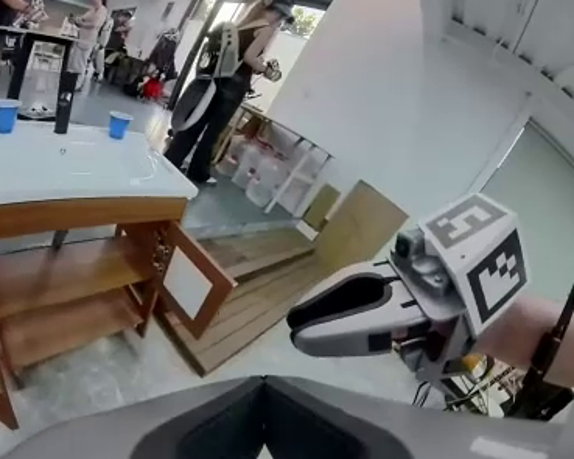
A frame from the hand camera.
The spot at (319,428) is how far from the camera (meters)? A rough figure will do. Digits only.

0.06

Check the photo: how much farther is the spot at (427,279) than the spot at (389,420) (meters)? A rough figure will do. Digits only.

0.10

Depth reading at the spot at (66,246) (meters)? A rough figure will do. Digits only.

0.60

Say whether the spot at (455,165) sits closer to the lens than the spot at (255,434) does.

No.

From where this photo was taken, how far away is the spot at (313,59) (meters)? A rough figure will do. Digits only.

2.50

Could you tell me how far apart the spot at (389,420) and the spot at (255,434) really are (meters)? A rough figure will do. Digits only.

0.06

